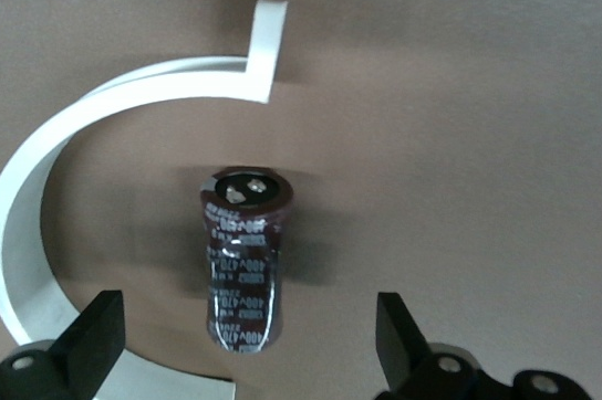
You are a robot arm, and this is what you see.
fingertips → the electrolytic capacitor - 0.041 meters
